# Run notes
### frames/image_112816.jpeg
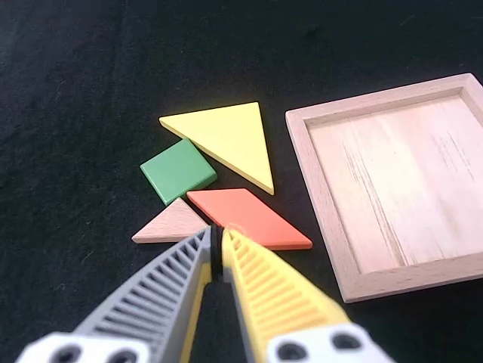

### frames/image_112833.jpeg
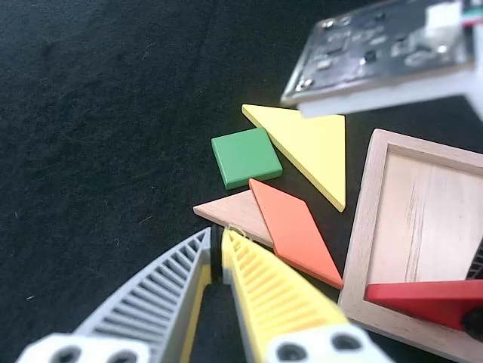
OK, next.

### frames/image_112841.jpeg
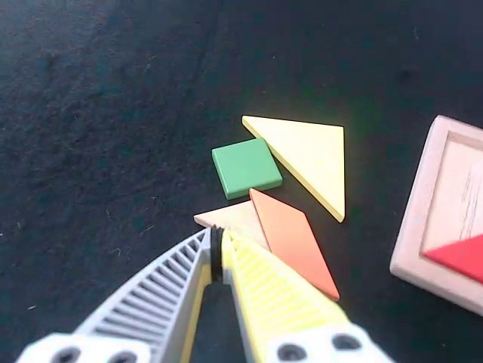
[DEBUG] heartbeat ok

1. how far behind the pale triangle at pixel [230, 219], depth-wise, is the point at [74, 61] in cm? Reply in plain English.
The gap is 8.5 cm.
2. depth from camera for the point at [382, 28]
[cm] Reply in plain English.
I'd estimate 29.2 cm.
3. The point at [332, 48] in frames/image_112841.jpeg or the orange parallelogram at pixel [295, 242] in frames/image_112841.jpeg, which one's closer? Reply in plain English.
The orange parallelogram at pixel [295, 242] in frames/image_112841.jpeg is nearer the lens.
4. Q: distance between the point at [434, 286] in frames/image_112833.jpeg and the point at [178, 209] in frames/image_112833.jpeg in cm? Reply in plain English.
That's roughly 12.7 cm.
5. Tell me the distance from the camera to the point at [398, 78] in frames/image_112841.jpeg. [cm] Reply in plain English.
Its depth is about 25.6 cm.
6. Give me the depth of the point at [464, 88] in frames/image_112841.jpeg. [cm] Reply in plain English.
The depth is 25.0 cm.
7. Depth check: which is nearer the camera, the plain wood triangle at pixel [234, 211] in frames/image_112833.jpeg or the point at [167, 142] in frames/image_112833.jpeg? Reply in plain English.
Going with the plain wood triangle at pixel [234, 211] in frames/image_112833.jpeg.
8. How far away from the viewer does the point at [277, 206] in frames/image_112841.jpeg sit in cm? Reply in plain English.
Roughly 19.0 cm from the viewpoint.
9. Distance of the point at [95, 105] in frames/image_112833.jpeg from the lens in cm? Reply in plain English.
Estimated at 23.4 cm.
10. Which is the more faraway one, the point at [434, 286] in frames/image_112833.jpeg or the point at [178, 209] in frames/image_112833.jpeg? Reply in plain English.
The point at [178, 209] in frames/image_112833.jpeg.
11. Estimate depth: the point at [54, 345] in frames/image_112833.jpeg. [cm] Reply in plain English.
Approximately 7.1 cm.
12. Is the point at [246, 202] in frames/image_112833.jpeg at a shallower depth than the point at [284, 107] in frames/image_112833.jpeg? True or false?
true
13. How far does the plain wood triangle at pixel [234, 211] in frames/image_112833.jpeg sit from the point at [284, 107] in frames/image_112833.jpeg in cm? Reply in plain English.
Around 8.7 cm, point to point.
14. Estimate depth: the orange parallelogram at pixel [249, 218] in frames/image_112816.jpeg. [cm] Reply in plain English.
That's 18.3 cm.
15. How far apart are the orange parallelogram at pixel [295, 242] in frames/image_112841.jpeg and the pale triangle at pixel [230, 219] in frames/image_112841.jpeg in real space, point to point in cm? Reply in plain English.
3.7 cm or so.
